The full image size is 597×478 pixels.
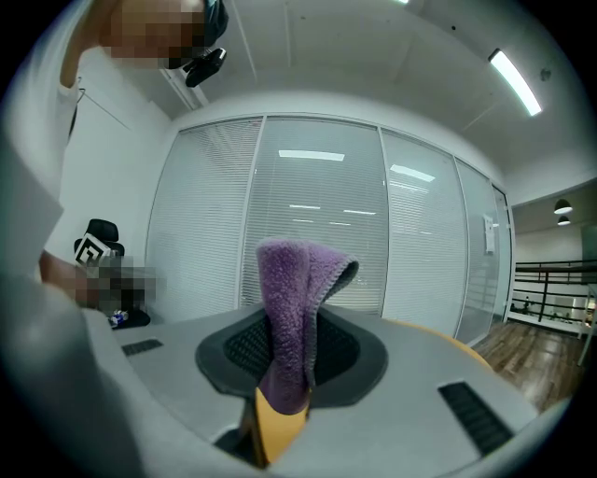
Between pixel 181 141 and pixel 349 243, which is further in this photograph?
pixel 181 141

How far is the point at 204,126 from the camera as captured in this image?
3.685ft

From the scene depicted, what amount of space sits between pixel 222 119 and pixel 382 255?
1.964 metres

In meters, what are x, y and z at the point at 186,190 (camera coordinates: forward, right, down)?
(1.056, -1.008, -0.405)

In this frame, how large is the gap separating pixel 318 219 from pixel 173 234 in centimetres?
127.2

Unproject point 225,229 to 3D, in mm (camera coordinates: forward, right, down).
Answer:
(1009, -547, -46)

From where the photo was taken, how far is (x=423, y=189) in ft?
3.229

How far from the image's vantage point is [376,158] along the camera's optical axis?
3.375ft

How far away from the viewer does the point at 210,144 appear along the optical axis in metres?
1.097

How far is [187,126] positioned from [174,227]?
1201 millimetres

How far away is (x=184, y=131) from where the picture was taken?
1132 mm

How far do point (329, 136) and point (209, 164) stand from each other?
1104mm

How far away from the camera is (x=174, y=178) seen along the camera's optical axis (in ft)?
3.529

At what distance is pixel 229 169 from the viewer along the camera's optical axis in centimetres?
105.8

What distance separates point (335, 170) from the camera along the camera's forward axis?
103.0cm
